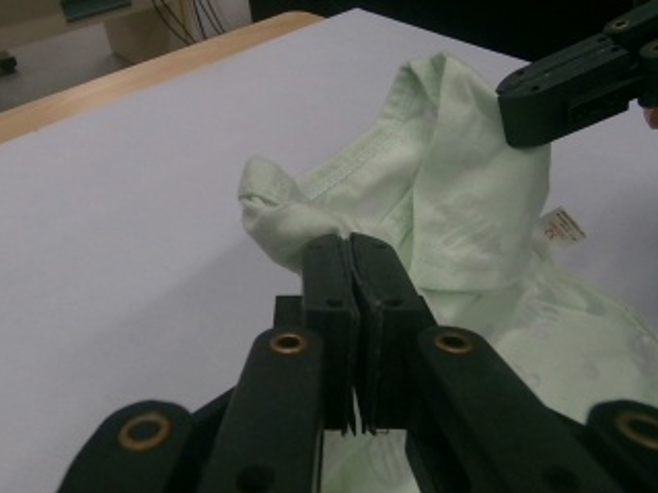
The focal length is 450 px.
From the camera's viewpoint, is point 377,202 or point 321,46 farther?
point 321,46

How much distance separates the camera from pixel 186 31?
1482 mm

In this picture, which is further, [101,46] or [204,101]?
[101,46]

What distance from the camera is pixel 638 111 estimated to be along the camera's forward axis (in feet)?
1.278

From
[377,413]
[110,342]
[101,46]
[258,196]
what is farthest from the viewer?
[101,46]

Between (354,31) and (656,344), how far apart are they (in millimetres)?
420

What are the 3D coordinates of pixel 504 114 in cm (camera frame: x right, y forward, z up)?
(6.4, 16.7, 4.8)

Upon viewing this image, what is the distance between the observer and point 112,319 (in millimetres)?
218

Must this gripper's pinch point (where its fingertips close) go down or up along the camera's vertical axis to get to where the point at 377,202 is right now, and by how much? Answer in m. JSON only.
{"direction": "up", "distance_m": 0.024}

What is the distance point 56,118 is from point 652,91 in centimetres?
42.9

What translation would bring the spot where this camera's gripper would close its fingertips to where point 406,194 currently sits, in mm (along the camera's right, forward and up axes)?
(28, 59, 28)

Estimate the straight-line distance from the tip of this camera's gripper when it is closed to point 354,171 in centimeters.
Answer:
5.0

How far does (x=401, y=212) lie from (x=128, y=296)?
0.492 ft

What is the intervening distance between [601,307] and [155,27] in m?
1.720

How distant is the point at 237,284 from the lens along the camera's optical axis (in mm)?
237

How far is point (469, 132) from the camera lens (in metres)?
0.169

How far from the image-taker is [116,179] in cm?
29.8

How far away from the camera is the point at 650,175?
0.326 meters

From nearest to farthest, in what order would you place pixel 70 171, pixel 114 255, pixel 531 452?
pixel 531 452, pixel 114 255, pixel 70 171

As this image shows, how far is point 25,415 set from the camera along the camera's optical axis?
0.181 m

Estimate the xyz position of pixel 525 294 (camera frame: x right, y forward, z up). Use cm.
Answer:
(9.5, 22.5, -2.4)

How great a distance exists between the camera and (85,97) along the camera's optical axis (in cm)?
41.7

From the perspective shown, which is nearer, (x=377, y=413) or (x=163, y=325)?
(x=377, y=413)

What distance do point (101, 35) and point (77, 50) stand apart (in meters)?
0.172

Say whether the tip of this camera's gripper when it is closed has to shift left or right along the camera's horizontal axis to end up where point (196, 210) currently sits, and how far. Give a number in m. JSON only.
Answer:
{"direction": "left", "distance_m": 0.086}

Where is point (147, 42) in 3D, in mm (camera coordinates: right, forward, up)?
(-690, 1636, 775)

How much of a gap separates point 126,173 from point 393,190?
217mm
